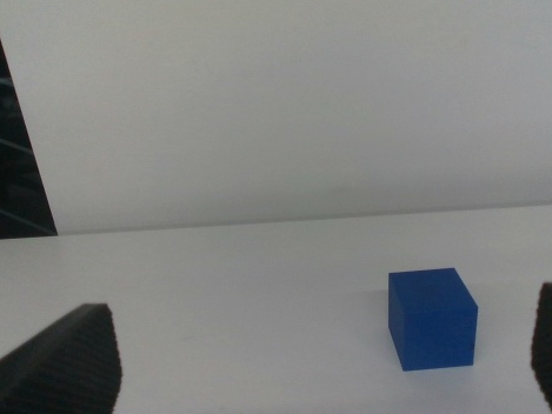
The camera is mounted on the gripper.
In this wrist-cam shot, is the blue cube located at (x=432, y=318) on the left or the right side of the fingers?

right

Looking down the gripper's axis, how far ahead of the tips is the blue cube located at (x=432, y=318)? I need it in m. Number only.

0.201

